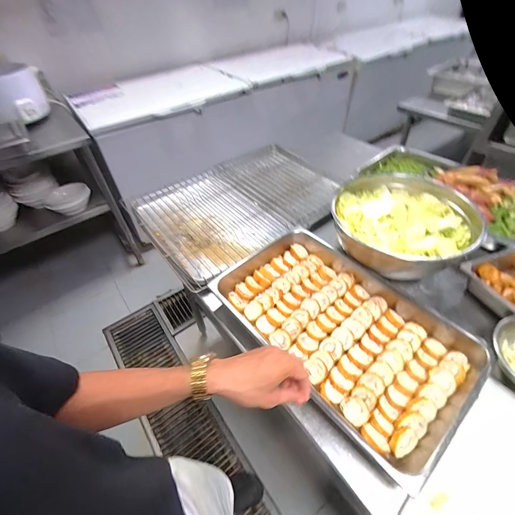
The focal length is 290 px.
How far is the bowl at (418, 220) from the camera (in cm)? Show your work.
Endpoints: (334, 226), (486, 226)
Actual span ≈ 40.7 cm
Span in the image = 486 - 334 = 152 px
Depth = focal length * actual span / span in the image = 290 * 40.7 / 152 = 77.7 cm
